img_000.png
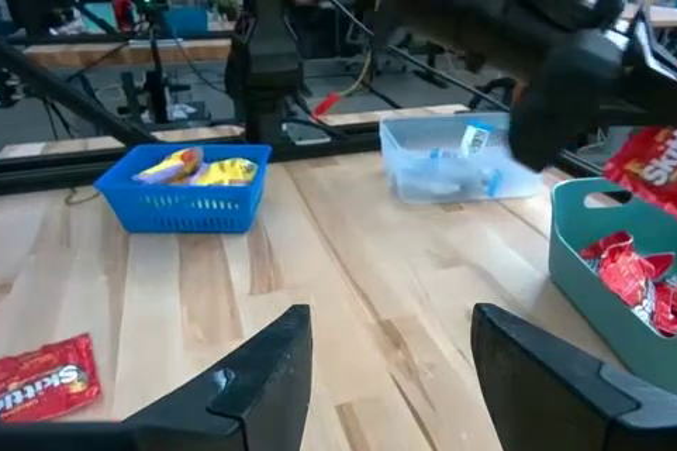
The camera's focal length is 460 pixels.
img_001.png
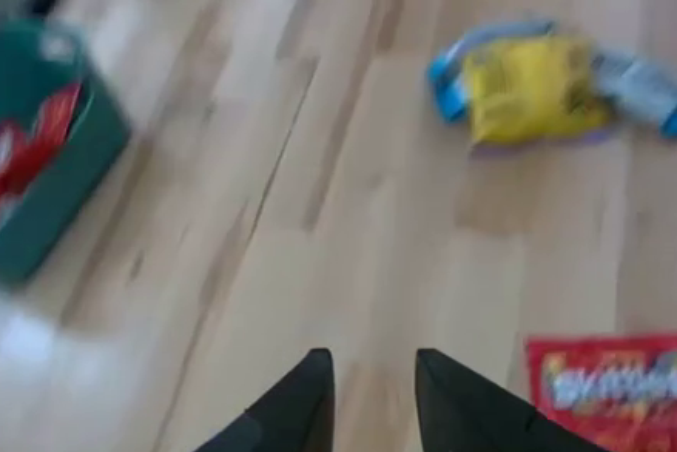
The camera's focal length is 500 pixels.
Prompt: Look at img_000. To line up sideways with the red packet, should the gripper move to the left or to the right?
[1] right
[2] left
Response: 2

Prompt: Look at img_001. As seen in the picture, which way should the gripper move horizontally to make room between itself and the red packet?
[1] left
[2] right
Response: 1

